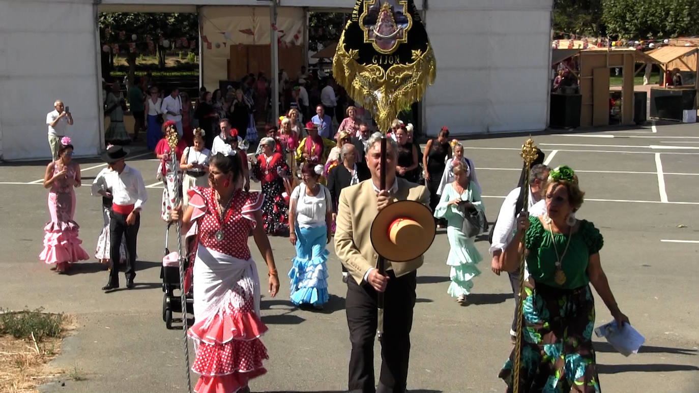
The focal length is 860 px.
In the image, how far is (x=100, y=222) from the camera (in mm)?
13852

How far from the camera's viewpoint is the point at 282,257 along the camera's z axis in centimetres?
1170

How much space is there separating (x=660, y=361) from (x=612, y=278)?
9.86ft

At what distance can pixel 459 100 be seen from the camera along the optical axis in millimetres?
25859

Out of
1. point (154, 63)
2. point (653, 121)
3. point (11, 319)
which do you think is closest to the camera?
point (11, 319)

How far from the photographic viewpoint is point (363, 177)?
11.4 meters

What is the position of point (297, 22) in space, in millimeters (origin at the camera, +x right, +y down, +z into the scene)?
(-2007, -6715, 33094)

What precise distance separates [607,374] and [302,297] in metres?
3.25

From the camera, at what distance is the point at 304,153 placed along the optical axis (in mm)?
13141

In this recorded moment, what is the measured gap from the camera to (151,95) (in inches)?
914

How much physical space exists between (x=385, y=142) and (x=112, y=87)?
20.6 meters

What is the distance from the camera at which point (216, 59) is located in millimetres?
31656

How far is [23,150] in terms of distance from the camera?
20.7m

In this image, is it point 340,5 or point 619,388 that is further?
point 340,5

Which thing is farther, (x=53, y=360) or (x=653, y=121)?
(x=653, y=121)

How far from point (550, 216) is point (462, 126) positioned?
21103 mm

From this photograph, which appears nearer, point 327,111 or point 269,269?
point 269,269

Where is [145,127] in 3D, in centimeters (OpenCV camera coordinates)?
(-659, -222, 2775)

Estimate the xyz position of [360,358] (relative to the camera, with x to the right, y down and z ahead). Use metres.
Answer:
(0.07, 1.05, 5.57)

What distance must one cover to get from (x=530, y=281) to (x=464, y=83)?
20833 millimetres

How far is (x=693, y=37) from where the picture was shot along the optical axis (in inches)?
1718

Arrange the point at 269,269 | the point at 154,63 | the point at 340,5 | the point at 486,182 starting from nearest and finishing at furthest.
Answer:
the point at 269,269 → the point at 486,182 → the point at 340,5 → the point at 154,63

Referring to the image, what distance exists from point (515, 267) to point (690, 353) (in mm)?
3273
